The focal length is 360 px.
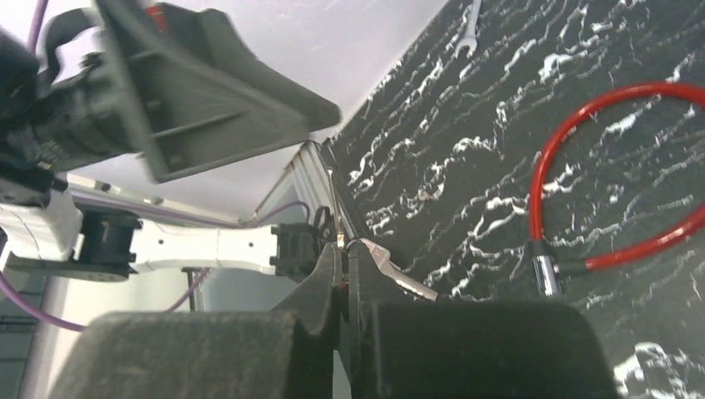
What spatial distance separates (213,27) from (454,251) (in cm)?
38.7

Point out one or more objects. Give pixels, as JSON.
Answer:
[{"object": "key", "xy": [391, 270]}]

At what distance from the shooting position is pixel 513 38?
1.694 feet

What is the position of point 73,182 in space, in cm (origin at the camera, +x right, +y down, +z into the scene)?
(-53.3, -4.0, 68.0)

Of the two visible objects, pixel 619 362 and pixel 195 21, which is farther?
pixel 619 362

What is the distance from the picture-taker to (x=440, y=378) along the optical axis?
3.0 centimetres

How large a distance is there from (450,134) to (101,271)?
513 millimetres

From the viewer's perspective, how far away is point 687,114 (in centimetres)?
35.2

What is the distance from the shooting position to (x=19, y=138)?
0.23 m

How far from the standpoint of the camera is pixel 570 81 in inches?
17.37

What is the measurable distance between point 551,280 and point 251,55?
0.36m

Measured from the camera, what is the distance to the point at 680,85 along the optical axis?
359 mm

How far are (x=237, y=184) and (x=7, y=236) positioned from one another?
0.48 metres

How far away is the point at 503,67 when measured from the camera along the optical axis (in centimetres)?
51.5

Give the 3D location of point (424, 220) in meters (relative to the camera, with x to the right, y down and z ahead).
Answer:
(0.107, 0.026, 0.541)

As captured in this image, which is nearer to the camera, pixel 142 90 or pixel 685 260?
pixel 142 90

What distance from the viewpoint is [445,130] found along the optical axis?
0.56 m

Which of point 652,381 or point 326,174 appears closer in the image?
point 652,381
